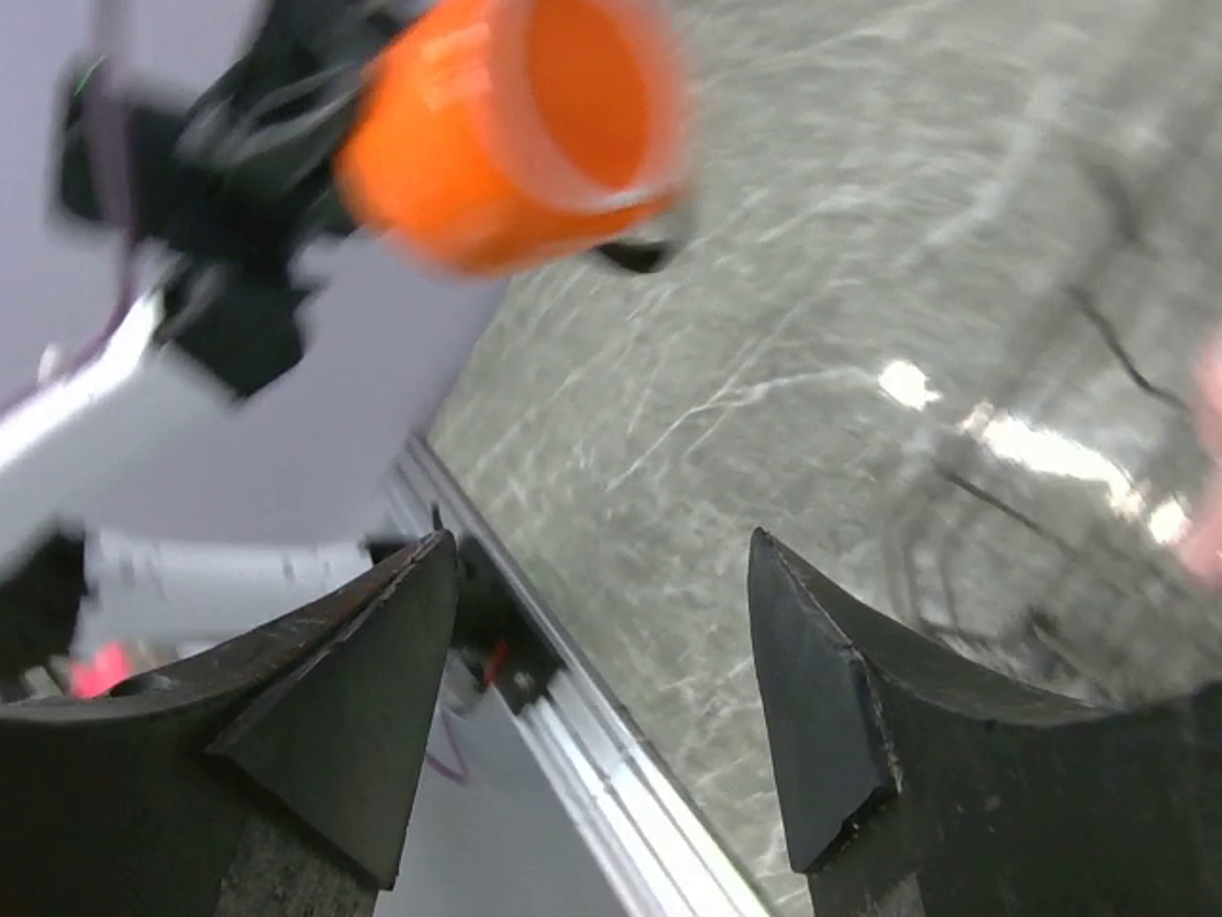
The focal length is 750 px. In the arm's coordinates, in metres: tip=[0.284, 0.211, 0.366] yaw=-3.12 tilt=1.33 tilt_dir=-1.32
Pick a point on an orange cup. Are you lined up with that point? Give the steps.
Orange cup: pixel (516, 142)
Going straight down, the gripper lands at: (1075, 668)
Error right in the image ≈ -0.028 m
Error up in the image ≈ 0.117 m
Image right, in the arm's axes = (cos(yaw), sin(yaw)) = (cos(-3.12), sin(-3.12)) = (-1.000, -0.022)
Image up, in the arm's axes = (-sin(yaw), cos(yaw)) = (0.022, -1.000)
Move = error right × image right + error up × image up = -0.028 × (-1.000, -0.022) + 0.117 × (0.022, -1.000) = (0.031, -0.116) m
Goal = tip + move = (0.284, 0.211) + (0.031, -0.116) = (0.315, 0.095) m
Distance to move = √(0.031² + (-0.116)²) = 0.120 m
Lined up (within 0.02 m)? 0.120 ≥ 0.02, so no
